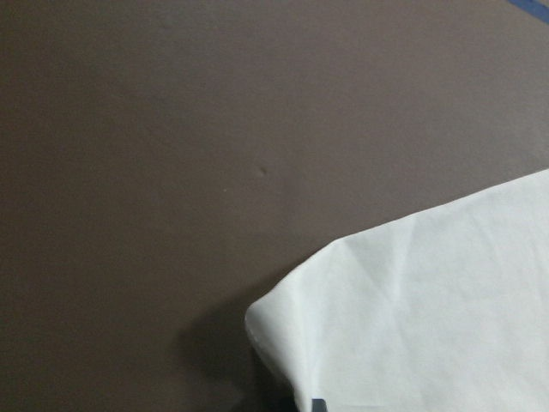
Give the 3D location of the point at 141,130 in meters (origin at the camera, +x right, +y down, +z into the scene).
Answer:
(-0.062, -0.036, 0.185)

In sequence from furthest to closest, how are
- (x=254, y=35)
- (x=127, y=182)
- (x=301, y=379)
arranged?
(x=254, y=35) > (x=127, y=182) > (x=301, y=379)

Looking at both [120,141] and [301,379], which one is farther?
[120,141]

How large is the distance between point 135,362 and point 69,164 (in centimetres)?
9.2

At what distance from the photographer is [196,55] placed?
0.196m

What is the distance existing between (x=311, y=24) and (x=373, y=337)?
6.09 inches

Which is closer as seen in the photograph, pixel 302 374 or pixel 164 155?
pixel 302 374

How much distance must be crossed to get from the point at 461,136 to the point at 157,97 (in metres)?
0.149

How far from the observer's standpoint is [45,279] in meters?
0.169

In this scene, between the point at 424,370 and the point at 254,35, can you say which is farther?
the point at 254,35

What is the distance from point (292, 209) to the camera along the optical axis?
0.599 ft

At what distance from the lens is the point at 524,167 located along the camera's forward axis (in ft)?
0.639

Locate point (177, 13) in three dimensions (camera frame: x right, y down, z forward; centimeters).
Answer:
(-4.9, -9.8, 20.0)

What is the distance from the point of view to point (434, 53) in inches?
8.06

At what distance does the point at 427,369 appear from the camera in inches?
6.75

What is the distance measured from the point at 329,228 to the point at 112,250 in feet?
0.315

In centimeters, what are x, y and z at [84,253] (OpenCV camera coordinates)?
(-8.2, 2.0, 17.2)

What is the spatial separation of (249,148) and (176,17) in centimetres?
7.8

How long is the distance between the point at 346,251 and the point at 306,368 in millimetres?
53

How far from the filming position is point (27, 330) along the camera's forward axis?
0.164 m

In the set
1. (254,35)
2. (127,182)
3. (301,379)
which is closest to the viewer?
(301,379)

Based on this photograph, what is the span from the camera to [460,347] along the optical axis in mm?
174

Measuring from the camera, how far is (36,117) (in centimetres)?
18.3
